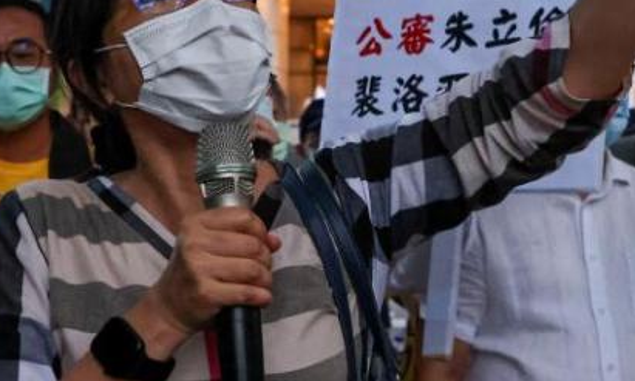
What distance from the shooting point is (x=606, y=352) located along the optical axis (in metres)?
2.97

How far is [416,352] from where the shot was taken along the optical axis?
3553 millimetres

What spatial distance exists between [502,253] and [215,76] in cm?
157

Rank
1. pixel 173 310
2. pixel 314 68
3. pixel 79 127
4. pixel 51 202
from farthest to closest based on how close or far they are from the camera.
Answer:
pixel 314 68
pixel 79 127
pixel 51 202
pixel 173 310

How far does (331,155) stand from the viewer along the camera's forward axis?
1.84 metres

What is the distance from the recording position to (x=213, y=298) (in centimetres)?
136

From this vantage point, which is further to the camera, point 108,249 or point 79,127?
point 79,127

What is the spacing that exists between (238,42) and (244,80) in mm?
54

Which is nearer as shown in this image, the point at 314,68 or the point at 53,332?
the point at 53,332

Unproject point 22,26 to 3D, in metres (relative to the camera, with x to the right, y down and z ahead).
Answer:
(-0.75, -0.42, 3.28)

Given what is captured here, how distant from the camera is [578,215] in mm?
3087

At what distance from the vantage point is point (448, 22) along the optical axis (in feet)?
10.2

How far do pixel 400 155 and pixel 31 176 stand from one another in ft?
5.46

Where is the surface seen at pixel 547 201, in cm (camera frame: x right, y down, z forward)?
(58, 3, 311)

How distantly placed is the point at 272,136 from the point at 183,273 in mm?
2831

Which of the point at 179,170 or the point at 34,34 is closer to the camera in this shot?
the point at 179,170

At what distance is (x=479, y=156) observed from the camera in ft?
5.93

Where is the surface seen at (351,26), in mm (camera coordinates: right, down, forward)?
(87, -420, 3208)

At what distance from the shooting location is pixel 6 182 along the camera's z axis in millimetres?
3253

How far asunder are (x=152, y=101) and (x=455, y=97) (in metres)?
0.45

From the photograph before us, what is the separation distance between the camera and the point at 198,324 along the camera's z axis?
4.63 ft

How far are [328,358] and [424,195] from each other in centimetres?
31

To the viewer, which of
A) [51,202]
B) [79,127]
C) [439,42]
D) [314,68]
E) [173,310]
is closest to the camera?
[173,310]
